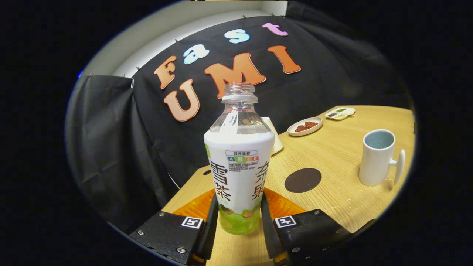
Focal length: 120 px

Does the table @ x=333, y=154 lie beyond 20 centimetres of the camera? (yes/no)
yes
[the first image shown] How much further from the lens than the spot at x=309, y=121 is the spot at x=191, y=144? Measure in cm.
roughly 22.4 centimetres
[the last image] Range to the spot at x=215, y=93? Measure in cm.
roughly 71.3 centimetres
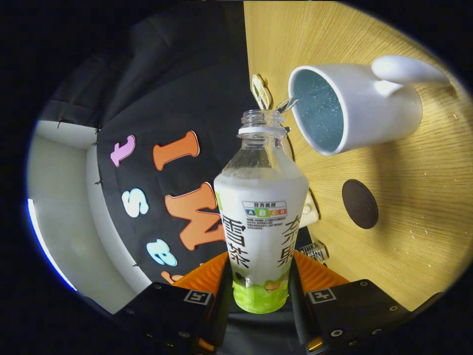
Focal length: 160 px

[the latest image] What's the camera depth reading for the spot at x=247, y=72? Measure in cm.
roughly 75.8 centimetres
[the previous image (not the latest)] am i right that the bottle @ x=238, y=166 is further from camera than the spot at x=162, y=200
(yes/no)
no
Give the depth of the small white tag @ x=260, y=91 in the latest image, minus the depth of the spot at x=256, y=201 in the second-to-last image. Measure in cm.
43.2 centimetres
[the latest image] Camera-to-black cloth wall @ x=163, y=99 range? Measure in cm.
roughly 84.9 centimetres
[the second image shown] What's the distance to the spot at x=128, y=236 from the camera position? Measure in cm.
roughly 92.2 centimetres
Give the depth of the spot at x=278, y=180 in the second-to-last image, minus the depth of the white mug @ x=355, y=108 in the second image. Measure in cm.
22.8 centimetres
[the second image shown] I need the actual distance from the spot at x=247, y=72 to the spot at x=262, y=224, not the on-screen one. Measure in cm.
roughly 100.7 centimetres
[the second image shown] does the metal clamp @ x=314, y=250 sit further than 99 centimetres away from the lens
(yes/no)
no
